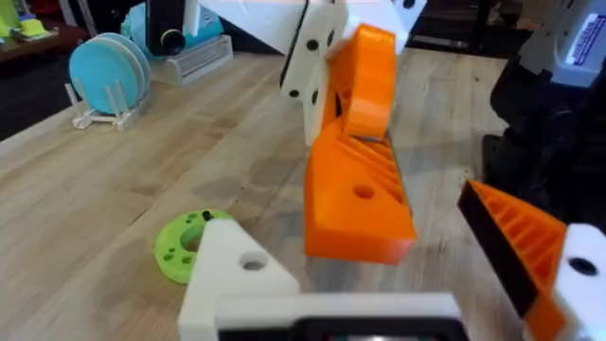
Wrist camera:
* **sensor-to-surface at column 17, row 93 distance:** 103.6 in
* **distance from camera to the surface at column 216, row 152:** 20.1 in
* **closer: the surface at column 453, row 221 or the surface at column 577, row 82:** The surface at column 577, row 82
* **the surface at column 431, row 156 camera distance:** 19.8 in
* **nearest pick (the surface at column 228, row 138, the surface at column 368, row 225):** The surface at column 368, row 225
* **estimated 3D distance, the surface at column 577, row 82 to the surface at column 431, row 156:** 7.9 in
